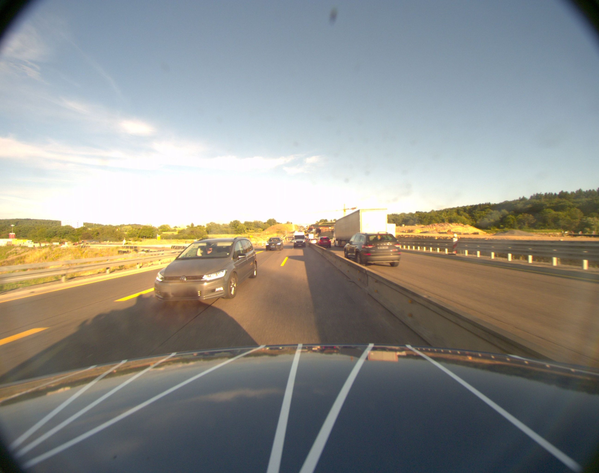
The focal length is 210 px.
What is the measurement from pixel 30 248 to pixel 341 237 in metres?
106

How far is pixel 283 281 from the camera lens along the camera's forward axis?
7.94 metres

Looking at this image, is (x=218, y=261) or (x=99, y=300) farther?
(x=99, y=300)

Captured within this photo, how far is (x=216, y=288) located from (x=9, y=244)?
417 feet

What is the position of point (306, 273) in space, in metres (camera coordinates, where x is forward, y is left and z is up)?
(9.66, -0.27, -1.59)

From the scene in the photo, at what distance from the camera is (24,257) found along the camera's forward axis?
64565 millimetres

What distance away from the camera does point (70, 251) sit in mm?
62047

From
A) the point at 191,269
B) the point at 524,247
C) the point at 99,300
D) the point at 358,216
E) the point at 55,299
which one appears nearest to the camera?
the point at 191,269

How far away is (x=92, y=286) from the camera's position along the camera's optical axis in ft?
27.6

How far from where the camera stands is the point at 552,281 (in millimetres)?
6683

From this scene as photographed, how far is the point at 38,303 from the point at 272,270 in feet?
25.6

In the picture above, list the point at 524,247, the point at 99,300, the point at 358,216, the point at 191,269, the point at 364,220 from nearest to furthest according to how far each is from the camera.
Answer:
the point at 191,269 → the point at 99,300 → the point at 524,247 → the point at 364,220 → the point at 358,216

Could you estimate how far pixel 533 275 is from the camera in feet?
25.4

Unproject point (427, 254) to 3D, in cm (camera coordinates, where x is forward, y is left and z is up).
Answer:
(1612, -972, -122)

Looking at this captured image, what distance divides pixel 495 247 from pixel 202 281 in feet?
49.4

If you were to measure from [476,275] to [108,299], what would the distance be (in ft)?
41.4

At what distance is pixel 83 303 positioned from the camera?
6.13m

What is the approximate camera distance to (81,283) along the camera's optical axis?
344 inches

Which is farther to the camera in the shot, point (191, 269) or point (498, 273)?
point (498, 273)

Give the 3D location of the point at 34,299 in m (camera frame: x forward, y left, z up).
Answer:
(6.78, 8.57, -1.95)

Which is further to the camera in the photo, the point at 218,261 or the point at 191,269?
the point at 218,261

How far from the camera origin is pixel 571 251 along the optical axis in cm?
842

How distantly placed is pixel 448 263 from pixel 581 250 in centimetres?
440
